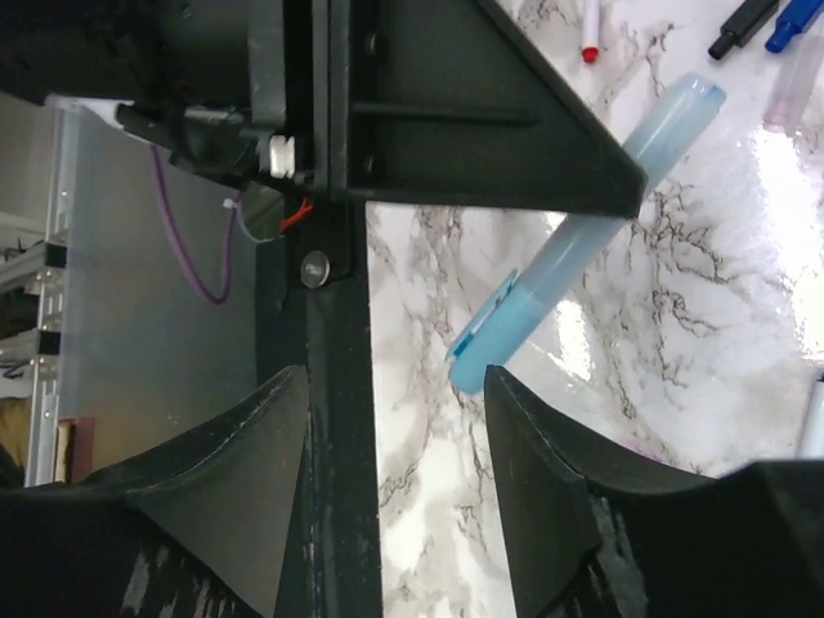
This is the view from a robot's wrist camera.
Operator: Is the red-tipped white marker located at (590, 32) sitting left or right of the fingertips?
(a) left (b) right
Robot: (b) right
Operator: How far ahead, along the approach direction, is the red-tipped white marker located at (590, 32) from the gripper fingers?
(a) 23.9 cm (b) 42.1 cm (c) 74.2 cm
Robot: (a) 23.9 cm
